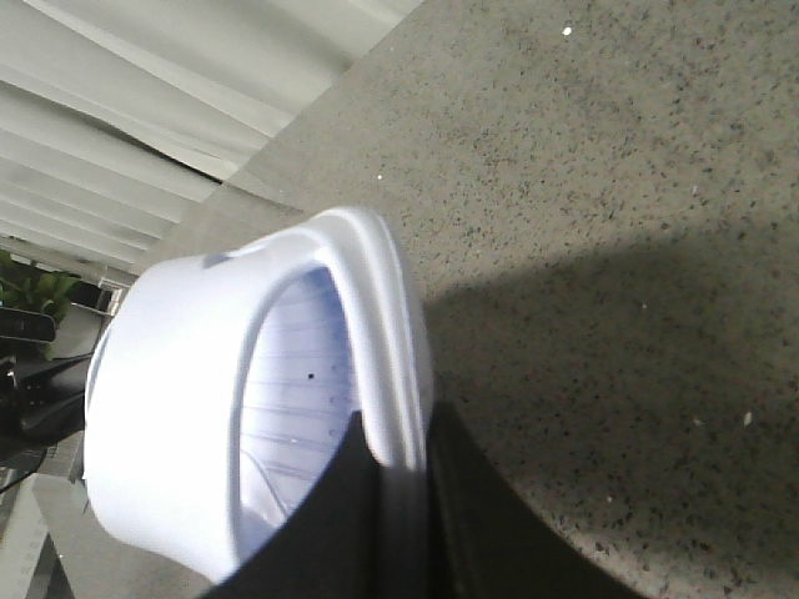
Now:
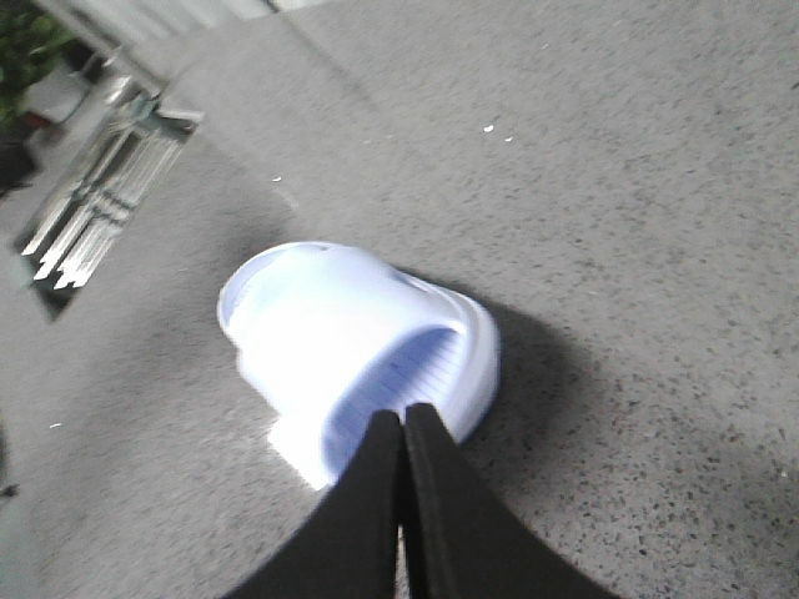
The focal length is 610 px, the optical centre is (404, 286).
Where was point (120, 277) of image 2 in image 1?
hidden
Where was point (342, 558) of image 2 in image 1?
on the gripper
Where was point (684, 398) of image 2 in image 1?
[557, 294]
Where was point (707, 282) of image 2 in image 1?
[547, 198]
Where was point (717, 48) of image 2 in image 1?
[507, 31]
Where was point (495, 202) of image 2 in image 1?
[394, 229]
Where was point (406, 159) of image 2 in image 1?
hidden
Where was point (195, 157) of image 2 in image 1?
hidden
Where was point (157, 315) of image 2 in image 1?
hidden
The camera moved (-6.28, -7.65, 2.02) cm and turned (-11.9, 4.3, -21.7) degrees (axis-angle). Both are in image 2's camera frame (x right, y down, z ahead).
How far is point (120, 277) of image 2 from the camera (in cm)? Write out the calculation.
Same point in image 1: hidden, so can't triangulate
Depth: about 73.2 cm
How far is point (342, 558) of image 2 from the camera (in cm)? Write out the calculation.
Same point in image 1: it moves with the camera, so can't triangulate
Depth: about 6.9 cm
